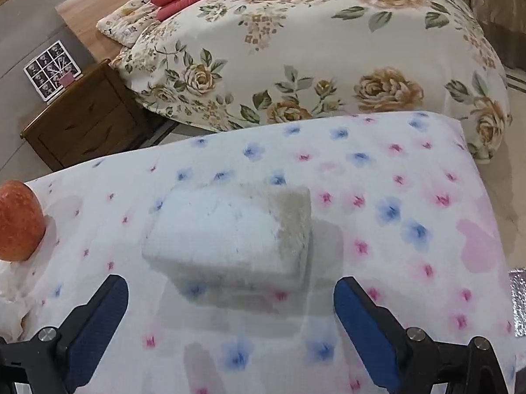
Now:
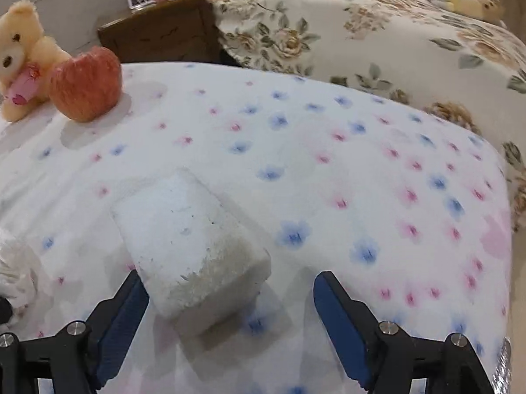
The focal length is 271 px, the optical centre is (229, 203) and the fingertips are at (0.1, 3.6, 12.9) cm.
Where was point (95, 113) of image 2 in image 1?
[29, 250]
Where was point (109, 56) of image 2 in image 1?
[16, 192]
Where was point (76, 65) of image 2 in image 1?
out of view
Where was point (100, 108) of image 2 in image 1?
[30, 244]
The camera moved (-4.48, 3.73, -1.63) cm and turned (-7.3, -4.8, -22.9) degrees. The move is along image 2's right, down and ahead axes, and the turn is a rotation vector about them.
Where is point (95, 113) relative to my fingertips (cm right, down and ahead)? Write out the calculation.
In image 1: (29, 250)
Lens distortion: too large to triangulate
Depth: about 26.1 cm
Right of the camera: about -14.8 cm
Down from the camera: about -9.9 cm
From the fingertips = (right, down, depth) - fingertips = (-14.8, -9.9, 26.1) - (0.1, 3.6, 12.9) = (-14.9, -13.5, 13.2) cm
Between the fingers? no
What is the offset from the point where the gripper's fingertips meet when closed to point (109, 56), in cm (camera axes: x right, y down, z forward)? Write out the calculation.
In image 1: (16, 192)
Lens distortion: too large to triangulate
Depth: about 24.0 cm
Right of the camera: about -13.0 cm
Down from the camera: about -15.9 cm
From the fingertips = (right, down, depth) - fingertips = (-13.0, -15.9, 24.0) - (0.1, 3.6, 12.9) = (-13.1, -19.5, 11.1) cm
Between the fingers? no
